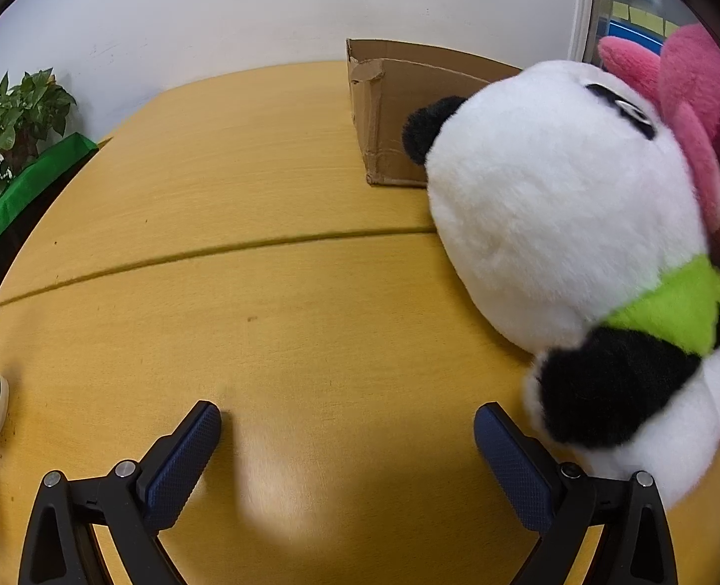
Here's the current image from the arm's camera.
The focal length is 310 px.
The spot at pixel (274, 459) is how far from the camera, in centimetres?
9.8
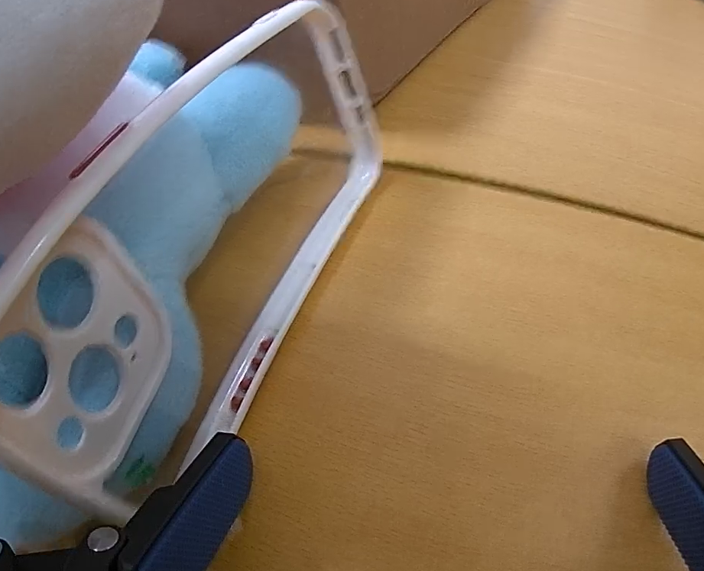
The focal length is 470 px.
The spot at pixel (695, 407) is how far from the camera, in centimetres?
10.2
